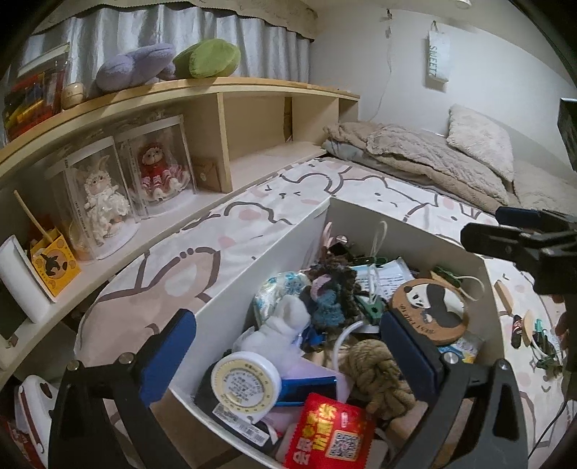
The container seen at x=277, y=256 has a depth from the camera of 9 in.
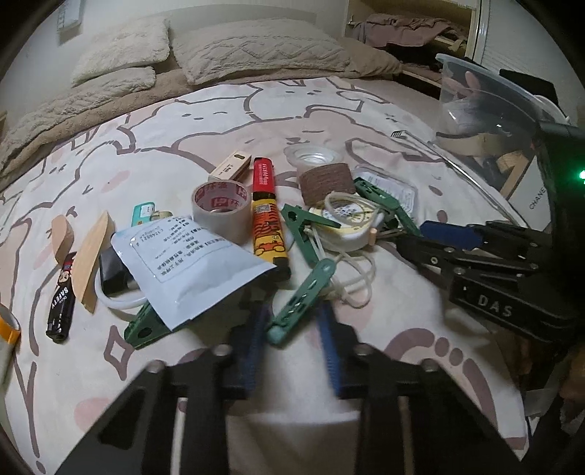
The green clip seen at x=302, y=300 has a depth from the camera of 5 in.
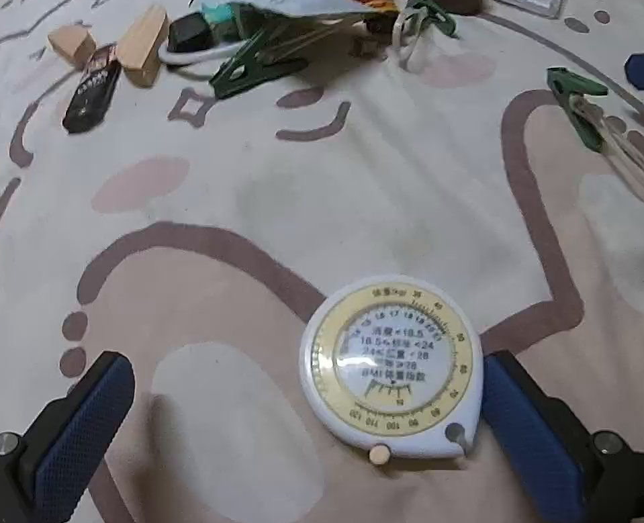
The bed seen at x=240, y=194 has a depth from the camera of 6 in.
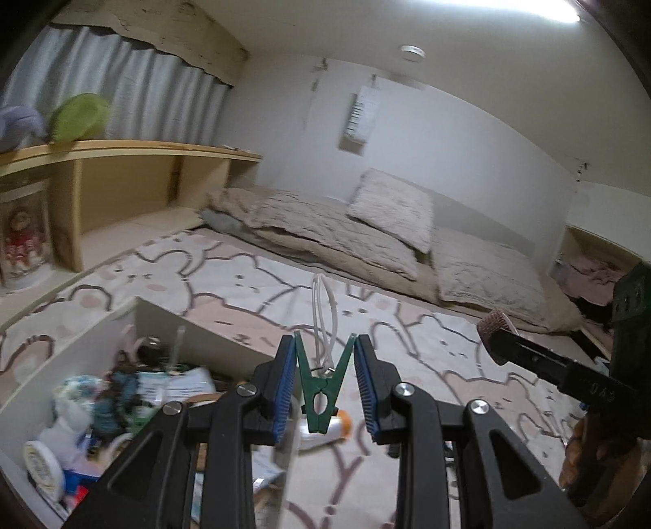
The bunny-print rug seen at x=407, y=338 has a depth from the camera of 24 in.
